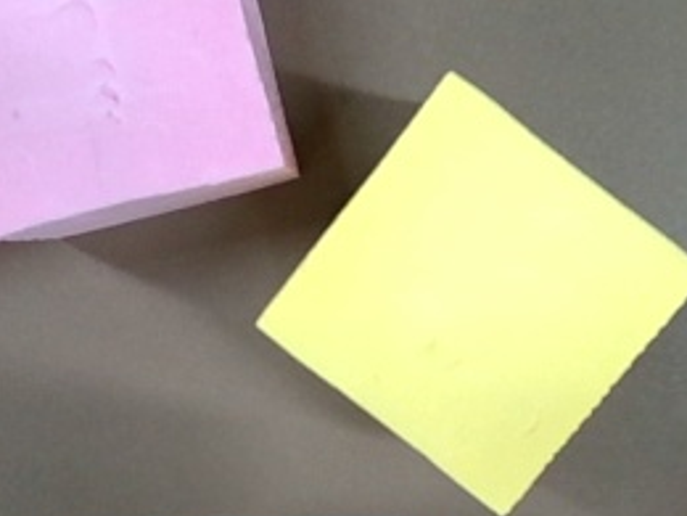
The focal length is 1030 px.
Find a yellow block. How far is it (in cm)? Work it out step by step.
Position in the image: (482, 292)
Edges: (382, 422), (578, 172)
Span in the image = sqrt((578 - 382)**2 + (422 - 172)**2) = 318 px
True span ~ 5.9 cm
Depth = focal length * true span / span in the image = 1030 * 5.9 / 318 = 19.1 cm
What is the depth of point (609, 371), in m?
0.194
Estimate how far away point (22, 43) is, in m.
0.192
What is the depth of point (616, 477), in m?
0.258
